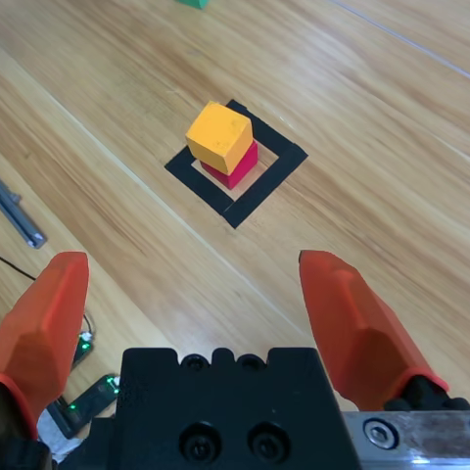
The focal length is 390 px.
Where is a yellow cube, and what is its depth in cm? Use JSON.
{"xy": [219, 137], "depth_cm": 31.1}
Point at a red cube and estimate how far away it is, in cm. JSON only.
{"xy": [250, 161], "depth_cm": 36.4}
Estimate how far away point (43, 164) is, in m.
0.436
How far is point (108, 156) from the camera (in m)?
0.421
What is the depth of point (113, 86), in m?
0.443
